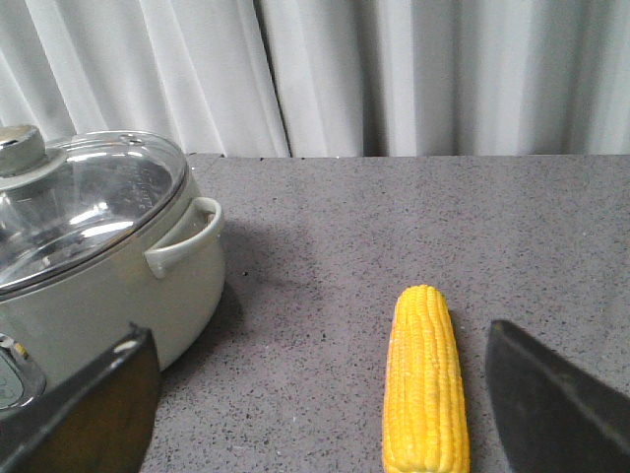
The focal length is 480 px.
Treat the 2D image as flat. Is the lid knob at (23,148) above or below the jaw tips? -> above
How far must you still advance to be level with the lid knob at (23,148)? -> roughly 25.5 centimeters
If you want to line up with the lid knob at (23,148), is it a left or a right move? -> left
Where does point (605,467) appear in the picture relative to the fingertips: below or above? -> below
